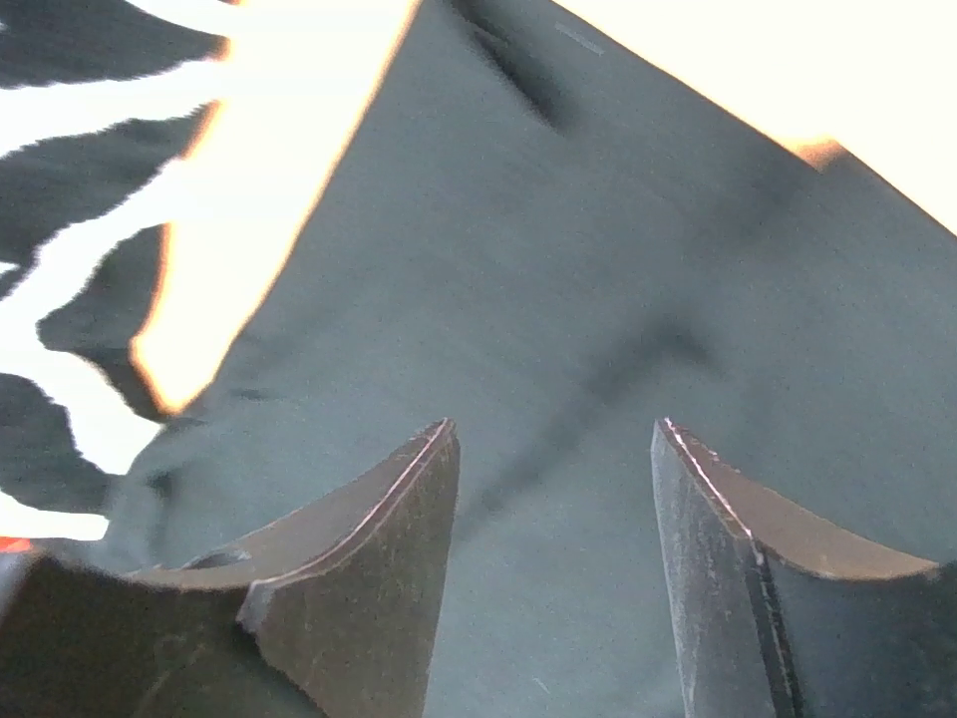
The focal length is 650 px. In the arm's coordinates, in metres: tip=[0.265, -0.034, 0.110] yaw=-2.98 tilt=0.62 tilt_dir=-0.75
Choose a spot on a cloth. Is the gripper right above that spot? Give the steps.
Cloth: at (705, 299)
Spot straight below the gripper: (664, 305)
Offset right in the picture ≈ 0.015 m
Offset up in the picture ≈ 0.004 m
Picture right, in the arm's axes = (cos(yaw), sin(yaw)) = (cos(-2.98), sin(-2.98)) = (-0.987, -0.161)
Picture up, in the arm's axes = (-sin(yaw), cos(yaw)) = (0.161, -0.987)
Move = offset right × picture right + offset up × picture up = 0.015 × (-0.987, -0.161) + 0.004 × (0.161, -0.987) = (-0.014, -0.006) m
Target = tip + move = (0.265, -0.034) + (-0.014, -0.006) = (0.251, -0.040) m
Length of the move = √((-0.014)² + (-0.006)²) = 0.015 m
Lined up (within 0.02 m)? 0.015 < 0.02, so yes
